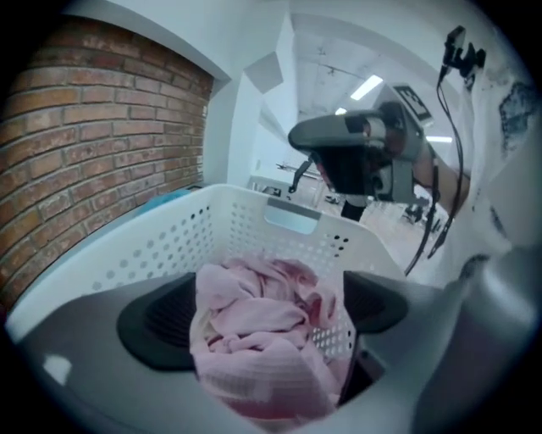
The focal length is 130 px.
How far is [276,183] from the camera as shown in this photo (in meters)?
1.218

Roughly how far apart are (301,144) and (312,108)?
19.509 feet

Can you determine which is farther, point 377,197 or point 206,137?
point 206,137

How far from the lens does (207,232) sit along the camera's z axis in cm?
19.1

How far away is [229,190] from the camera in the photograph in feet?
0.635

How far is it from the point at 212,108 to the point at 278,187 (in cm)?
84.9

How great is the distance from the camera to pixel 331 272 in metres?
0.195

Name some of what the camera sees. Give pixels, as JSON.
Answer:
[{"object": "bunched pink cloth", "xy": [255, 318]}]

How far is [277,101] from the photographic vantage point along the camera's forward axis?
142.3 cm

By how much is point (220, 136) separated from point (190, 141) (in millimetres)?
178

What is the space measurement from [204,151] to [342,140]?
874 mm

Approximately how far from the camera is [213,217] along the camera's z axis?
19.8cm

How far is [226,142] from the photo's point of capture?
0.697 m

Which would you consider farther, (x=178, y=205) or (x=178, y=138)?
(x=178, y=138)

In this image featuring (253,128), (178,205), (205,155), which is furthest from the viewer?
(253,128)

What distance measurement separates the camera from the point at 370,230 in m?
0.155

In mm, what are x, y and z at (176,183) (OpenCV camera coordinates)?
(-527, -155, 601)

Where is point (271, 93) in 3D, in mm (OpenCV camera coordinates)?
(-9, -1333, 1140)
